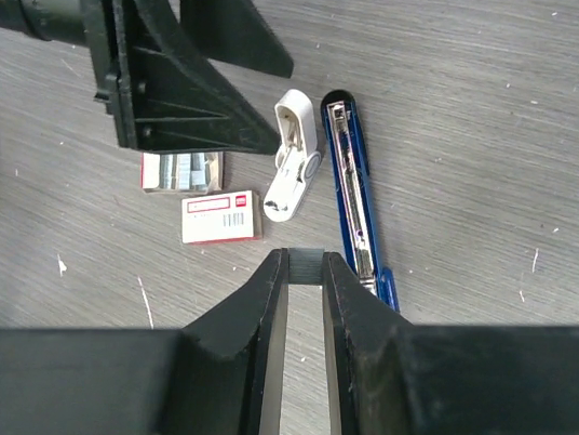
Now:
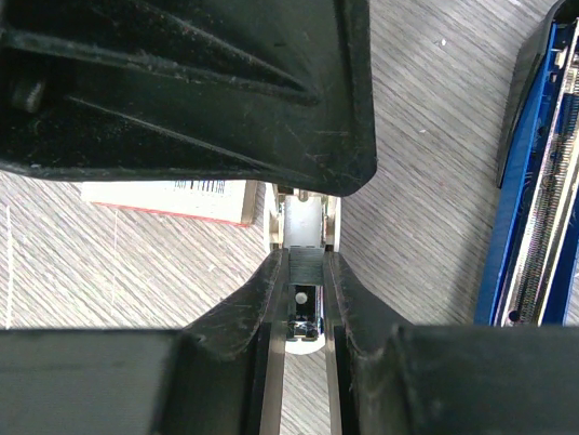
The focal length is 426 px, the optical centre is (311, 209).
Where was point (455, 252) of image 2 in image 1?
[336, 217]
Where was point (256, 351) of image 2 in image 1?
on the gripper
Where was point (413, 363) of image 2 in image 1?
on the gripper
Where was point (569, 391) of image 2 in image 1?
on the gripper
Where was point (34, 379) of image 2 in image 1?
on the gripper
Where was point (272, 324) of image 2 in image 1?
on the gripper
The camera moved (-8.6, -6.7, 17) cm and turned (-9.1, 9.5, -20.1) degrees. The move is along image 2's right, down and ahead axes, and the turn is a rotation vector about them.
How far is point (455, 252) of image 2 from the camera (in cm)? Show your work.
In image 1: (336, 217)
Lens distortion: small
Without the rotation = (336, 217) rotated by (9.1, -9.5, 20.1) degrees = (274, 146)
Disparity in x = 274 − 455 = -181 px
Pixels from centre = 274 − 311 = -37 px
Depth = (focal length × move right − pixels from centre × move ahead) / disparity = (426 × (-8.6) − (-37) × 17) / (-181) = (-3663.6 − (-629)) / (-181) = -3034.6 / (-181) = 16.8 cm
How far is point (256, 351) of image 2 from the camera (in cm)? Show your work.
In image 1: it moves with the camera, so can't triangulate
Depth ≈ 6.8 cm
